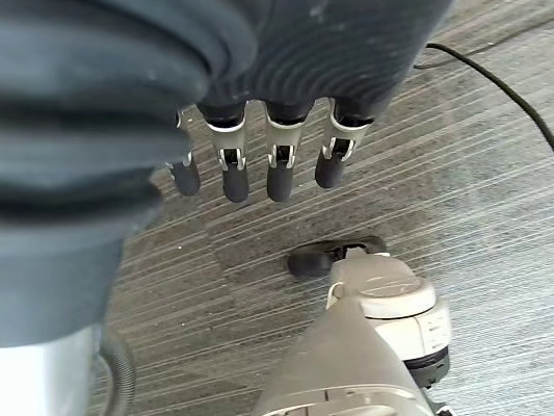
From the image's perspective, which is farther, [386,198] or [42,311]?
[386,198]

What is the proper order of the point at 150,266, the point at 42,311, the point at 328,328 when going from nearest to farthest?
the point at 42,311 → the point at 328,328 → the point at 150,266

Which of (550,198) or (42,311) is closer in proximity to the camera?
(42,311)

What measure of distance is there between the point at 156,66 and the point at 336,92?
0.058 m

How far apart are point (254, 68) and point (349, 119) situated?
0.224ft

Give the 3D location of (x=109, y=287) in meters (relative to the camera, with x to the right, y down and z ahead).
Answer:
(-0.037, 0.017, 0.069)

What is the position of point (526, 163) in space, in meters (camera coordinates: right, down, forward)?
(0.406, -0.070, 0.582)

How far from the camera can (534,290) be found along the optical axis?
1.959ft

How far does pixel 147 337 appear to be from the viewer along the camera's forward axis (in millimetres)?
718

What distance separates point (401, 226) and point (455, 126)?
0.185 metres

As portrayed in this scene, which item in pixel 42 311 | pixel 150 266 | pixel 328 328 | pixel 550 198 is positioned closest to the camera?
pixel 42 311

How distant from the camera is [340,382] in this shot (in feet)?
0.604

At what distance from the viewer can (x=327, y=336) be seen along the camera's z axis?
243mm

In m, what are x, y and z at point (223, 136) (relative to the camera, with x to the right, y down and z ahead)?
(-0.026, -0.034, 0.161)

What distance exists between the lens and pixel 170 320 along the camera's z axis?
705mm

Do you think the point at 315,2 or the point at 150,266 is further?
the point at 150,266

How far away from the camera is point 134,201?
0.064 metres

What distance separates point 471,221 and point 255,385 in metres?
0.537

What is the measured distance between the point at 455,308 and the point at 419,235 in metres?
0.151

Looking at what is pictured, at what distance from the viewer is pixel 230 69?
0.258 ft

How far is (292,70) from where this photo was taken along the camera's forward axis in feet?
0.284

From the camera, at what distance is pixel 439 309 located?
12.04 inches

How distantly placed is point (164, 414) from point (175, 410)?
0.032 m
